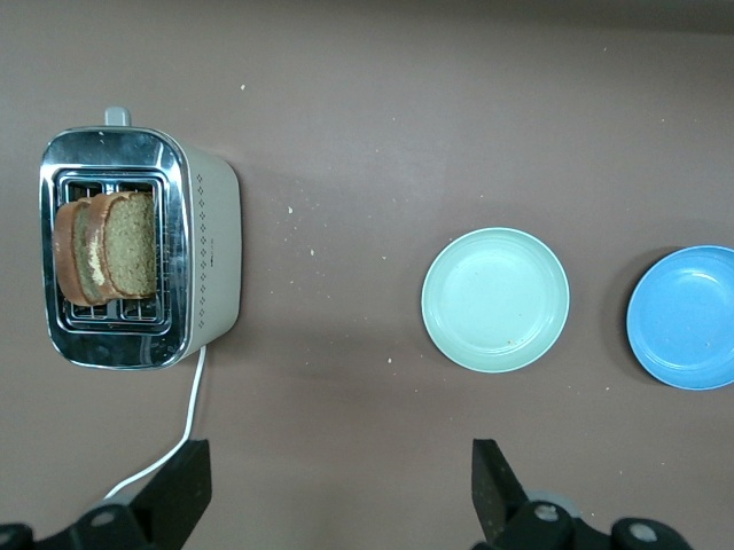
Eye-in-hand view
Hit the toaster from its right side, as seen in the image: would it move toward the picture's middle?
no
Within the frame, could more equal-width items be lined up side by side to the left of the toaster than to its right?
no
